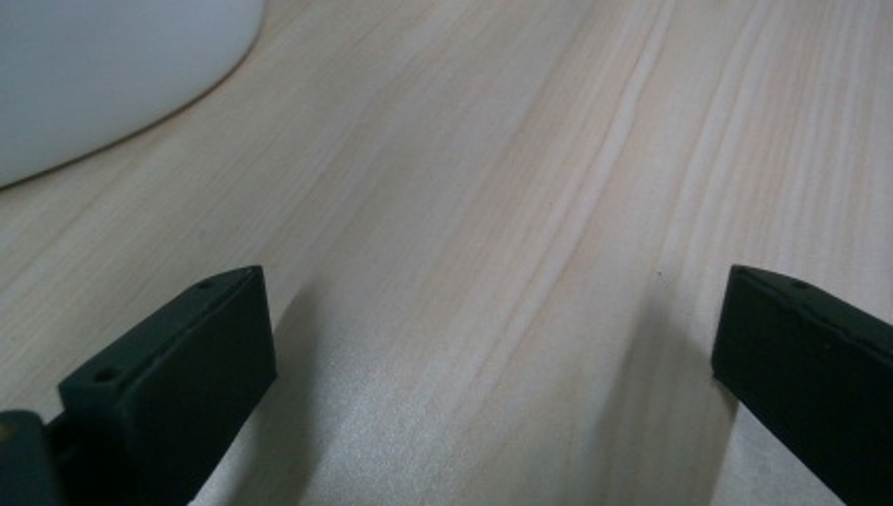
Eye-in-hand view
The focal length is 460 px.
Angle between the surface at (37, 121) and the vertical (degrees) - 29°
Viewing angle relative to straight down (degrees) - 27°
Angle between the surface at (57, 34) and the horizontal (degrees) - 23°
